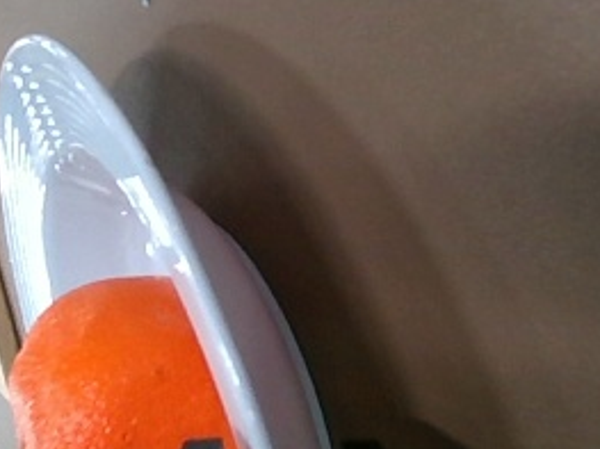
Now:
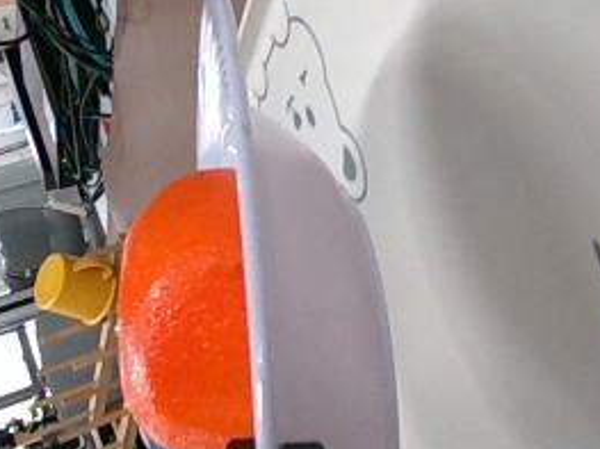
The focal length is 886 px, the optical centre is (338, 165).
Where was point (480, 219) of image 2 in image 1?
out of view
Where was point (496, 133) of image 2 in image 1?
out of view
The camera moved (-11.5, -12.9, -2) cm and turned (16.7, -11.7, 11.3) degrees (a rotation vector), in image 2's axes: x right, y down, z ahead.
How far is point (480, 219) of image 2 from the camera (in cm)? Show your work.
Same point in image 1: out of view, so can't triangulate
Estimated depth ~ 30.3 cm
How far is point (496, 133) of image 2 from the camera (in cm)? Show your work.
Same point in image 1: out of view, so can't triangulate
Estimated depth ~ 28.0 cm
